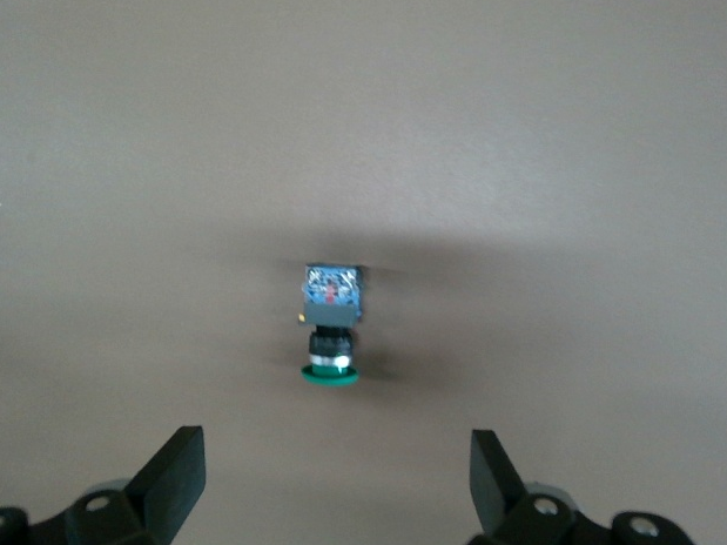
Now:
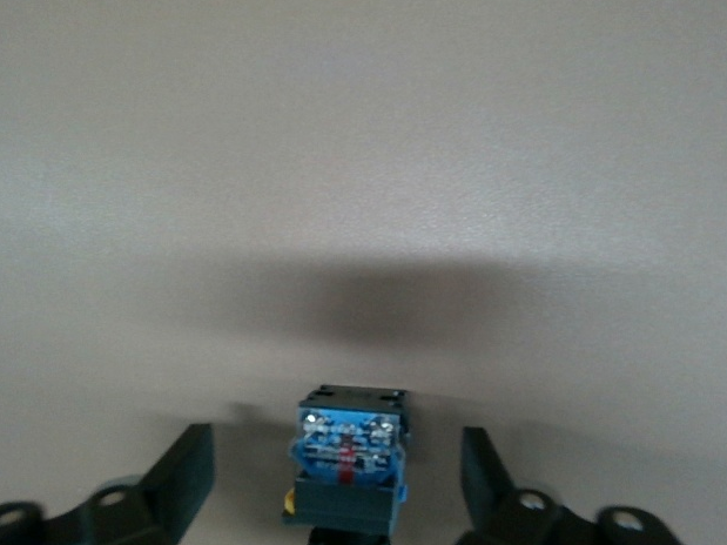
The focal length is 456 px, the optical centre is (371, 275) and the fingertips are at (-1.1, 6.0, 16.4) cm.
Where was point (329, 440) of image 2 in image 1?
[322, 282]
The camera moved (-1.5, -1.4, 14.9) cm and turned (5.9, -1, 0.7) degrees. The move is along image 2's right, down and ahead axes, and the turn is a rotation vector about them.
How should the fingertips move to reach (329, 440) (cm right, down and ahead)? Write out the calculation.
Same point in image 1: (322, 282)
Lens distortion: small
Corrected for the turn = (322, 282) rotated by (-5.9, 1, -0.7) degrees = (330, 330)
Disparity in y = 330 - 440 = -110 px
Pixels from centre = 330 - 275 = 55 px
Depth = (focal length × move down - pixels from centre × move ahead) / disparity = (456 × (-1.4) - 55 × 14.9) / (-110) = (-638.4 - 819.5) / (-110) = -1457.9 / (-110) = 13.3 cm
Right of the camera = (x - centre x) × depth / focal length = (329 - 371) × 13.3 / 456 = -1.2 cm
Down from the camera = (y - centre y) × depth / focal length = (440 - 275) × 13.3 / 456 = 4.8 cm
From the fingertips = (right, down, depth) - fingertips = (-1.2, 4.8, 13.3) - (-1.1, 6.0, 16.4) = (-0.1, -1.2, -3.1) cm
Between the fingers? maybe
